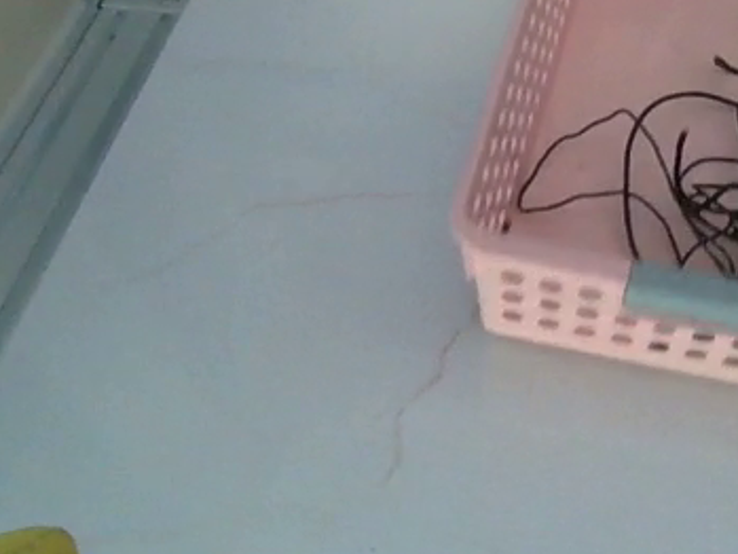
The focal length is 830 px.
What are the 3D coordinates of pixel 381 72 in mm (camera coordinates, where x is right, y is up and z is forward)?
(8, 110, 451)

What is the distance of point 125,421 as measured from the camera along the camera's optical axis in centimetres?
35.9

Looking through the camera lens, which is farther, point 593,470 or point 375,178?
point 375,178

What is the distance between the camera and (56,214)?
17.06 inches

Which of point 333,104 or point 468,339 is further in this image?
point 333,104

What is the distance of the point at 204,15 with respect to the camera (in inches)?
19.48

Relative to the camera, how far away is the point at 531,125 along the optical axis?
386 millimetres

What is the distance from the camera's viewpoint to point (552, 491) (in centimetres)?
31.3

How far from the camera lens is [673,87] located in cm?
41.1

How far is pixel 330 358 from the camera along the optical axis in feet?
1.181

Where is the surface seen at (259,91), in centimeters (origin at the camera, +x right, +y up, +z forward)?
(-5.7, 9.9, 45.5)

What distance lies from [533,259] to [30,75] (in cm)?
37.5

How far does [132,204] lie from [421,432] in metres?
0.188

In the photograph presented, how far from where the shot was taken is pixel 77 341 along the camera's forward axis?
0.384m

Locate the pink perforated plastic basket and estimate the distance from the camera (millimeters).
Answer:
(525,91), 361 millimeters

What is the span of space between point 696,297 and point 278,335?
0.601ft

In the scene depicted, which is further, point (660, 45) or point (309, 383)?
point (660, 45)

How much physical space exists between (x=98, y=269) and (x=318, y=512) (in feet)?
0.529
